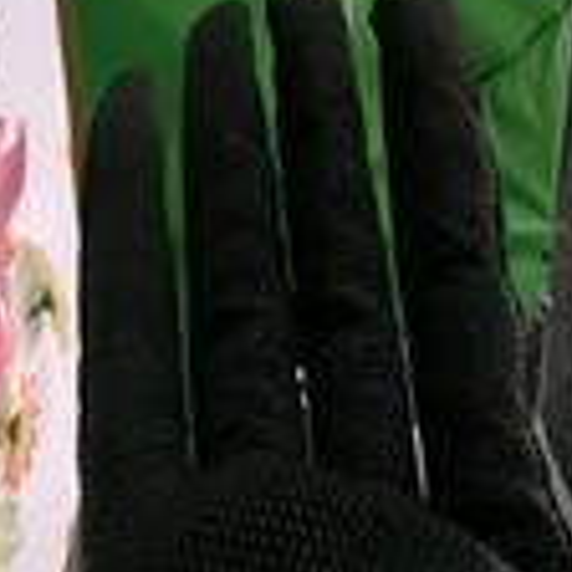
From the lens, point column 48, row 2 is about 417 mm away.
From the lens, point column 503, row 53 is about 1507 mm away.
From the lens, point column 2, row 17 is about 338 mm away.
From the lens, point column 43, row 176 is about 390 mm away.
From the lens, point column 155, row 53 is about 1402 mm away.
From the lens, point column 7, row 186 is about 310 mm away.
